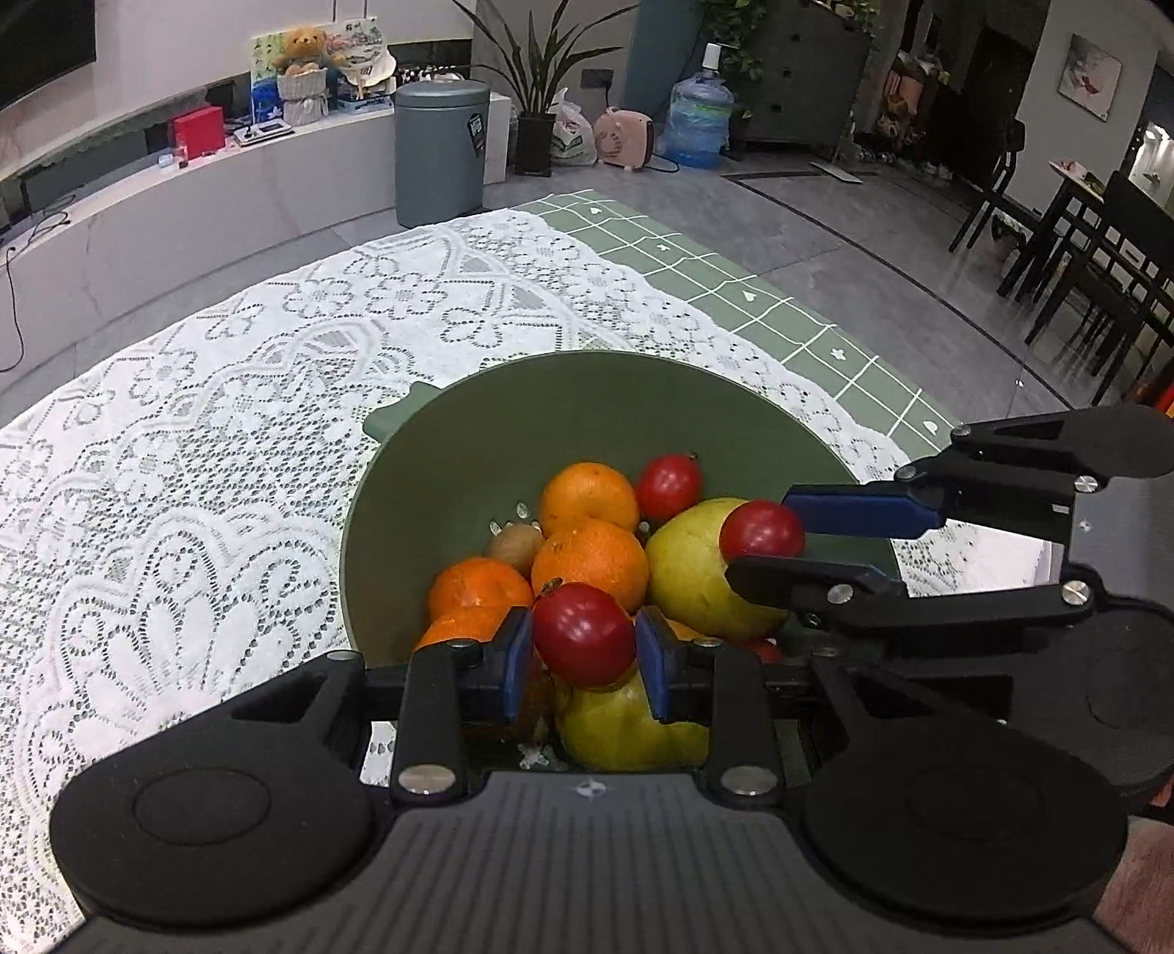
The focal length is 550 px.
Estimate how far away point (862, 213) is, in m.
2.08
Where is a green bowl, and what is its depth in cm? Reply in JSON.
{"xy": [470, 448], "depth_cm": 22.1}
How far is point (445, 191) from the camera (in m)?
1.24
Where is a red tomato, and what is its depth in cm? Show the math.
Pixel: (585, 637)
Opposite edges: (547, 592), (618, 678)
Size in the image = √((618 - 547)² + (678 - 592)²) = 112 px
Actual size ≈ 3.3 cm
Depth = focal length × actual size / size in the image = 550 × 3.3 / 112 = 16.2 cm
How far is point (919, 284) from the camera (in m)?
1.66
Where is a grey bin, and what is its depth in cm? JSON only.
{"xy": [442, 120], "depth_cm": 106.8}
